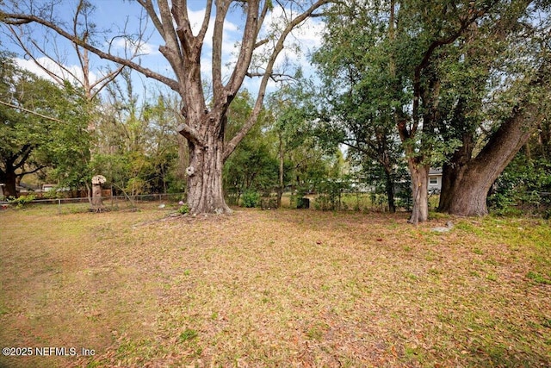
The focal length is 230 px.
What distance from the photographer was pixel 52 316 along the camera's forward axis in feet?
8.56

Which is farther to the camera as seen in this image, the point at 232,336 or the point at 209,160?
the point at 209,160

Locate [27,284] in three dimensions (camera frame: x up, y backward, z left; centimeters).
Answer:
(-148, -339, 364)

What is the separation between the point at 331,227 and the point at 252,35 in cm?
642

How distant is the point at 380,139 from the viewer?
8.23 metres

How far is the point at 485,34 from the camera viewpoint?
482 cm

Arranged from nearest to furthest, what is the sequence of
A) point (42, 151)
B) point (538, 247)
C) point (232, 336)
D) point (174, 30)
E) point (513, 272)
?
point (232, 336)
point (513, 272)
point (538, 247)
point (174, 30)
point (42, 151)

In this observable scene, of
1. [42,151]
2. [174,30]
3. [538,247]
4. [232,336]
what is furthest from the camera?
[42,151]

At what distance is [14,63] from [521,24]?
21870 millimetres

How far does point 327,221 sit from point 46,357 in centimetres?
645

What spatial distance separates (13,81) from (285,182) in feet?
56.2

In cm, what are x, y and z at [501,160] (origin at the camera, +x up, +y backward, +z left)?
(64, -632, -619)

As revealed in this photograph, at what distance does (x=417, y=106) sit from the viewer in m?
6.13

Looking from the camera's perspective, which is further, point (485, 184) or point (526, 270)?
point (485, 184)

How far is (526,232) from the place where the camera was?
5250 millimetres

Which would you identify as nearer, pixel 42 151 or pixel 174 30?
pixel 174 30

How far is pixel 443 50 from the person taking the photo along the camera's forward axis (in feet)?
16.9

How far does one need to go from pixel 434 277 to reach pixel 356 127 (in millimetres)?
5561

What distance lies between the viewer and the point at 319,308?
2697 millimetres

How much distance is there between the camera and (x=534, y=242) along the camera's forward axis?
15.3 feet

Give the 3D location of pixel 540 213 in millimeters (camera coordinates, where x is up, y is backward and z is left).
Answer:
(-839, -6617, -7592)

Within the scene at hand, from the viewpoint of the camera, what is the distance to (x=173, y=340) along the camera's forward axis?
2.21m

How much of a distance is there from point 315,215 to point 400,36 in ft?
19.2
